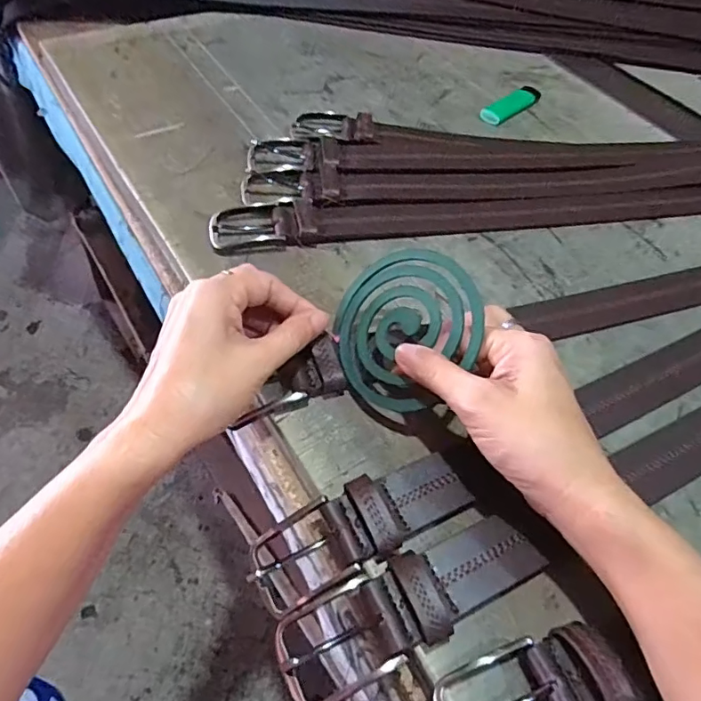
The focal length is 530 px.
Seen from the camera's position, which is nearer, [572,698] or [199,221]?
[572,698]

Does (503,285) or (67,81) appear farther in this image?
(67,81)

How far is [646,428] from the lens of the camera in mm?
333

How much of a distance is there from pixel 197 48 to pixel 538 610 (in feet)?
2.00

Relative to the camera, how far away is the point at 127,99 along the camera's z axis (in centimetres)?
50.6

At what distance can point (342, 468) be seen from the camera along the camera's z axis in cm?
30.0

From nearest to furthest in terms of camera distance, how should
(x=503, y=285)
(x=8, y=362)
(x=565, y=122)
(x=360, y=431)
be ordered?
(x=360, y=431)
(x=503, y=285)
(x=565, y=122)
(x=8, y=362)

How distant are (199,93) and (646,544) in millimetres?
524

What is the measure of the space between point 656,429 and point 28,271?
5.168ft

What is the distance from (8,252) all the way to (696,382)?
5.474 feet

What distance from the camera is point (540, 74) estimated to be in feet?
2.03

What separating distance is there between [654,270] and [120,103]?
49.7 cm

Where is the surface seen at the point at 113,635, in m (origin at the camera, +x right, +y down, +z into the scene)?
(-0.434, 0.522, 0.968)

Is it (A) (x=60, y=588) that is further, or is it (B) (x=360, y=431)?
(B) (x=360, y=431)

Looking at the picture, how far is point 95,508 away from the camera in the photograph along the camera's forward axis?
0.23 meters

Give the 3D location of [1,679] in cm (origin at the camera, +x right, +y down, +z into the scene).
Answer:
(-15.2, 14.3, 23.0)

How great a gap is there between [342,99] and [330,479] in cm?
41.5

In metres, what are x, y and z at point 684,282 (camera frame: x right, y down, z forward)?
(0.264, -0.054, 0.418)

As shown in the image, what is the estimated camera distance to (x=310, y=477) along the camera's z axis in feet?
0.97

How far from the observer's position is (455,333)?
0.29m

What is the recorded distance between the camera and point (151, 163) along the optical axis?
45.0cm

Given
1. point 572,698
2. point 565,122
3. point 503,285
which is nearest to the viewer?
point 572,698

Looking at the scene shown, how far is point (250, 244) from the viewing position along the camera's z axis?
1.308 ft
